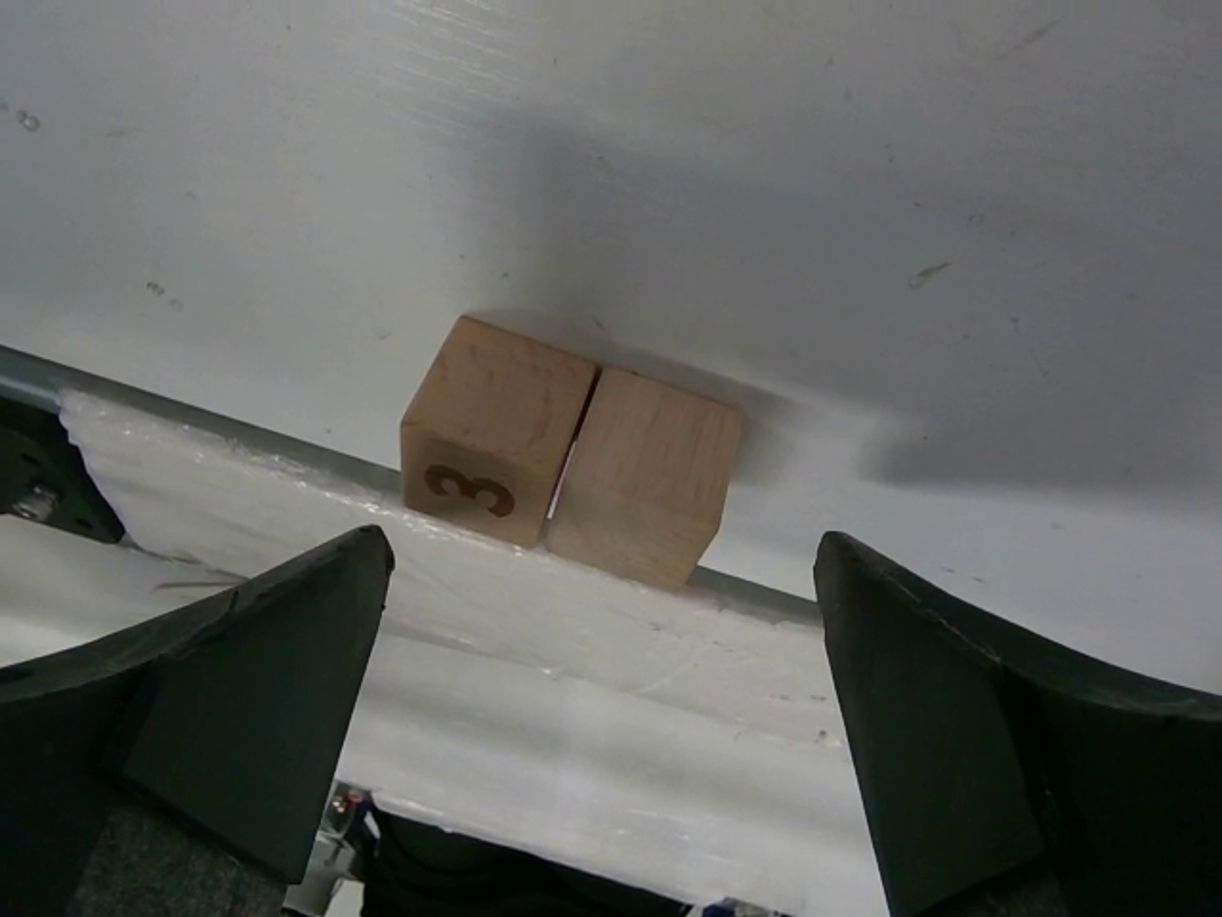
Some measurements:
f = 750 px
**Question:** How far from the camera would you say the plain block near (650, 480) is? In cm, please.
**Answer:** 14.0 centimeters

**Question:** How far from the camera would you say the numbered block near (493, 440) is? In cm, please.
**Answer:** 13.6 centimeters

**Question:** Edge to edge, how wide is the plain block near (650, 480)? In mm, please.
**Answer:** 30 millimeters

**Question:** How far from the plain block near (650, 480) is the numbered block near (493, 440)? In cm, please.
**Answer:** 3.0 centimeters

